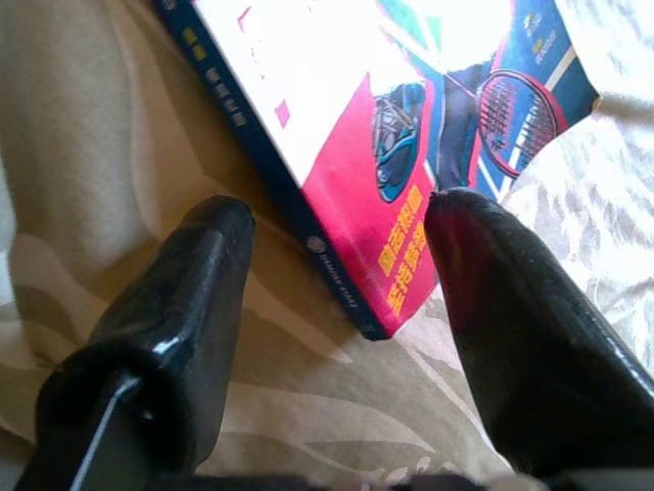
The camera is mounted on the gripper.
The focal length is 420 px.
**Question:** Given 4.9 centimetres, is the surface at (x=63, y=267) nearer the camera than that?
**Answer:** no

